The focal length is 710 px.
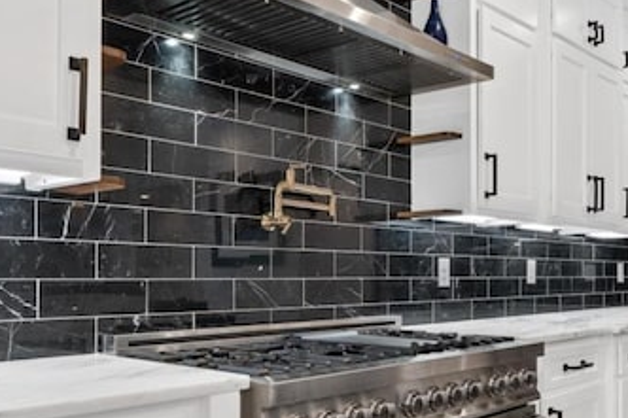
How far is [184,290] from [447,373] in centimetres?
83

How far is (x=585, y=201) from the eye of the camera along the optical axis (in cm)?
347

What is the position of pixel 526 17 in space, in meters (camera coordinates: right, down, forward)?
(0.94, -0.84, 3.10)

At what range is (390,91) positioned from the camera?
286cm

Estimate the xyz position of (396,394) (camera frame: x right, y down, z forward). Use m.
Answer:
(0.22, 0.50, 1.87)

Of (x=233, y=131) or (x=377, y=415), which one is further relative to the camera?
(x=233, y=131)

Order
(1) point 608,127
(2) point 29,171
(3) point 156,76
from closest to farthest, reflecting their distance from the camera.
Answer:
1. (2) point 29,171
2. (3) point 156,76
3. (1) point 608,127

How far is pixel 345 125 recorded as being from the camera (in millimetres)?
2745

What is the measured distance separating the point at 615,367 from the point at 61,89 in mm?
2437

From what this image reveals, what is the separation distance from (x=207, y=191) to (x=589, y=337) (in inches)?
64.4

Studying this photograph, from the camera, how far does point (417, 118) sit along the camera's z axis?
2.99 m

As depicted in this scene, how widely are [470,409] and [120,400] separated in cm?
115

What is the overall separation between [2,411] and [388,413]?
0.96m

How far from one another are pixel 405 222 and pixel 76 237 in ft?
4.52

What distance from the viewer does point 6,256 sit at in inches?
73.5

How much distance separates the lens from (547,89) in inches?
126

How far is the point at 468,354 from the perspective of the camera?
2.09m

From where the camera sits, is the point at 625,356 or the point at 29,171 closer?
the point at 29,171

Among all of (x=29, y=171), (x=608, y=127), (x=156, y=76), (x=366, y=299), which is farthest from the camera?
(x=608, y=127)

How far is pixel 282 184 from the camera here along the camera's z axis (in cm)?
239

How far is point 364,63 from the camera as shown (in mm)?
2494

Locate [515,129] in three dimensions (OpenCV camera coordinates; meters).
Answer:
(0.87, -0.34, 3.01)
